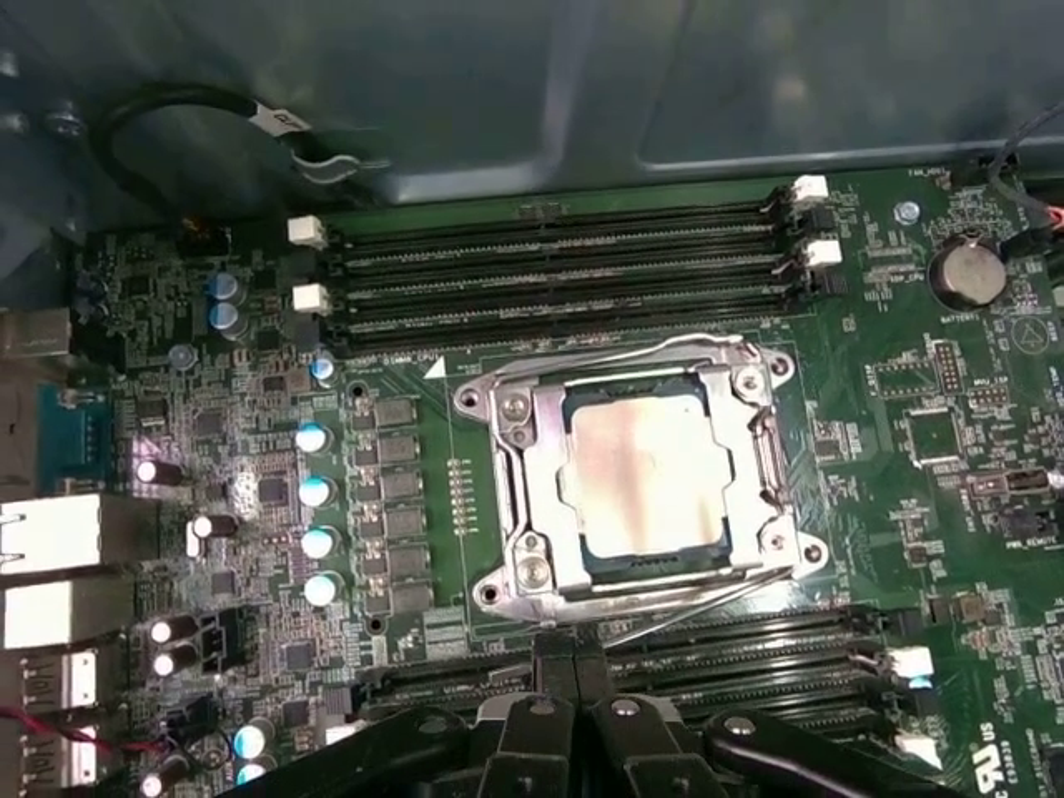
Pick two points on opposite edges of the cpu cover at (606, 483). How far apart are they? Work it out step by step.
True span ≈ 8.3 cm
Opposite edges: (499, 501), (782, 456)
Span in the image = √((782 - 499)² + (501 - 456)²) = 287 px
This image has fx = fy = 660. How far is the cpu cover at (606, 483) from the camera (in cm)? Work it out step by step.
Depth = focal length × true span / span in the image = 660 × 8.3 / 287 = 19.1 cm
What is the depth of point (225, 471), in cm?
18.6
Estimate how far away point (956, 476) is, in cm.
19.8
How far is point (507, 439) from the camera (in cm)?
18.9
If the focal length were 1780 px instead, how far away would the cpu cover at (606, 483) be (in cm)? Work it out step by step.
Depth = focal length × true span / span in the image = 1780 × 8.3 / 287 = 51.5 cm
